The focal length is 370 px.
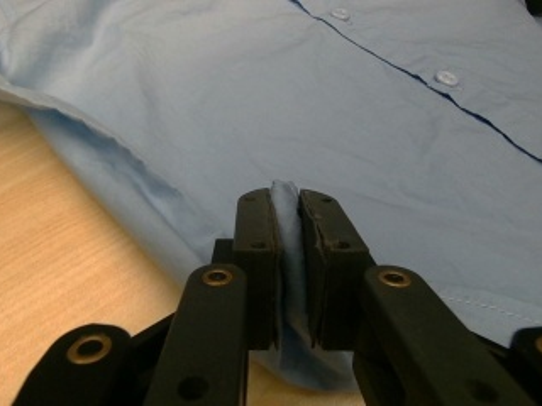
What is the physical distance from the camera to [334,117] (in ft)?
0.57

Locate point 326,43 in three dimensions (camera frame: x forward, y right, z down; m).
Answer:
(0.208, 0.031, -0.090)

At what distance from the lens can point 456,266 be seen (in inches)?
5.32

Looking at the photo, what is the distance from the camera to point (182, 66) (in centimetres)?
18.9

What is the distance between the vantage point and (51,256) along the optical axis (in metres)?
0.12

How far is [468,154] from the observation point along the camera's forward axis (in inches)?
6.53

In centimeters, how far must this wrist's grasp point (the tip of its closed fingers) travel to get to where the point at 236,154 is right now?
5.7

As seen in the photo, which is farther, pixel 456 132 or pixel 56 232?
pixel 456 132

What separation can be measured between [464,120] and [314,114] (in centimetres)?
7.2

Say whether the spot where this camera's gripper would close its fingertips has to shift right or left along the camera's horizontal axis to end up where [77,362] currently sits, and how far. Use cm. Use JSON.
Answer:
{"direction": "left", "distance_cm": 3.4}

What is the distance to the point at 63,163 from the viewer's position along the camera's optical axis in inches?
5.66

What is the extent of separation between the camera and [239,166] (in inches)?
6.04

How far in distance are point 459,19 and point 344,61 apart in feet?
0.31

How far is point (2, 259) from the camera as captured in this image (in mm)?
121

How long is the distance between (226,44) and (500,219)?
6.21 inches

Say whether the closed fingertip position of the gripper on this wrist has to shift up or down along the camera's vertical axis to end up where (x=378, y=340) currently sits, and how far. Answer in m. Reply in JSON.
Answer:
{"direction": "down", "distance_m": 0.019}

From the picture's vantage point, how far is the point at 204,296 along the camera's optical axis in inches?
2.60

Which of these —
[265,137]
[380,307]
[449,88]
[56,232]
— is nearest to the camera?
[380,307]

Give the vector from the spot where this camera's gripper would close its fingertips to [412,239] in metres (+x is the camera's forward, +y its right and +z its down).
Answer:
(0.027, 0.049, 0.006)

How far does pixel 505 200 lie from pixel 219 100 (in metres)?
0.13

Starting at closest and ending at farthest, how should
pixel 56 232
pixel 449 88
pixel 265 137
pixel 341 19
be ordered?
pixel 56 232, pixel 265 137, pixel 449 88, pixel 341 19

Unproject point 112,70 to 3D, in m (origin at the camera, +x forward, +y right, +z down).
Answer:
(0.184, -0.081, -0.068)

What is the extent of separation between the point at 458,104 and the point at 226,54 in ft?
0.40

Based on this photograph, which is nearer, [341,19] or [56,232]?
[56,232]

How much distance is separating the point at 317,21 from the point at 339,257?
188 millimetres

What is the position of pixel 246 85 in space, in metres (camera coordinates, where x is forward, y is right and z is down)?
(0.183, -0.012, -0.059)

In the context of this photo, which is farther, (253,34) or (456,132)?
(253,34)
